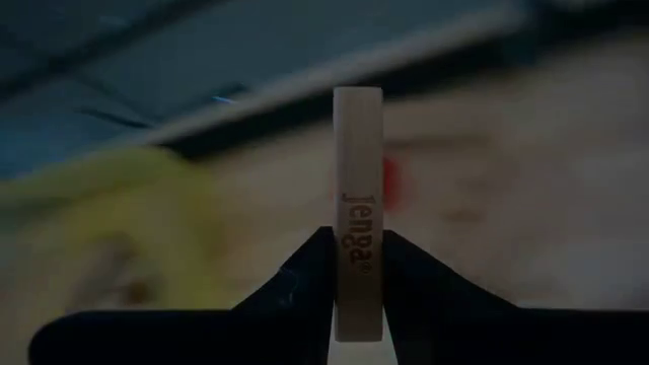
Are my fingertips within 3 centimeters of the wooden block? (Y/N)
Y

